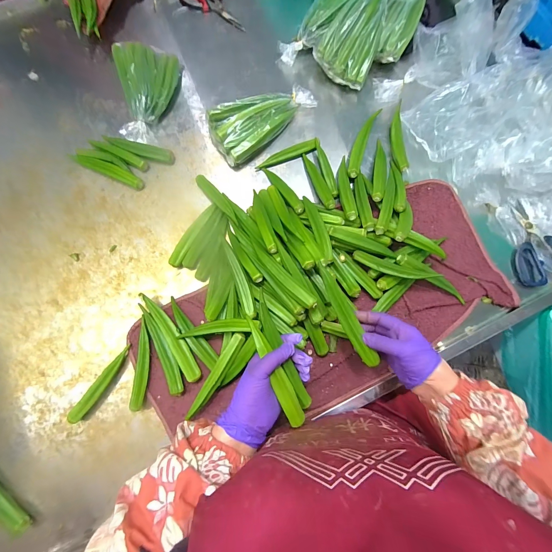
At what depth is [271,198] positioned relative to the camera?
491mm

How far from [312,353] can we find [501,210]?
1.433 feet

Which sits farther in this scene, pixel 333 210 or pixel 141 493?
pixel 333 210

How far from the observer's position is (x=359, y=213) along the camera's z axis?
48.4 cm

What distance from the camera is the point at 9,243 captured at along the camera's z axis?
51.1 cm

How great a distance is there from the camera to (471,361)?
2.782 feet

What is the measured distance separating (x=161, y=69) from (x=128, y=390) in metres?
0.610

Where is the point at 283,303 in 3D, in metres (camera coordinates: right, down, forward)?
(0.012, 0.043, 0.431)

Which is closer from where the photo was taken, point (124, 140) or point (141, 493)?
point (141, 493)

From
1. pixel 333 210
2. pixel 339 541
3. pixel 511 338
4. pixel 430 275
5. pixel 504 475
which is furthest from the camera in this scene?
pixel 511 338

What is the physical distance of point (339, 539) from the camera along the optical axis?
167 millimetres

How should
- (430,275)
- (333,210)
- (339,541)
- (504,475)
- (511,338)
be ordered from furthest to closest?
1. (511,338)
2. (333,210)
3. (430,275)
4. (504,475)
5. (339,541)

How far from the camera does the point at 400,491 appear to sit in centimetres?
19.4

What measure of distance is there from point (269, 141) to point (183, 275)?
31.2 cm

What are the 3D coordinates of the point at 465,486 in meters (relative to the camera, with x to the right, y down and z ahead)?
(0.137, 0.151, 0.196)

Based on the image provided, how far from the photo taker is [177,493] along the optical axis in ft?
0.887

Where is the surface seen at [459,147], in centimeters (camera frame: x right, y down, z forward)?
(35.1, -24.6, 52.0)

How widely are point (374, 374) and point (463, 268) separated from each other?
0.819ft

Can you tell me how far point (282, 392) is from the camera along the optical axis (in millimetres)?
349

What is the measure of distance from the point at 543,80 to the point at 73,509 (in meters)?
1.017

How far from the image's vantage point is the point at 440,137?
1.675 ft

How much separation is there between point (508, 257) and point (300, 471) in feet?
1.747

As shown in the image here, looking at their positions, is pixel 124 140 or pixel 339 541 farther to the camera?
pixel 124 140
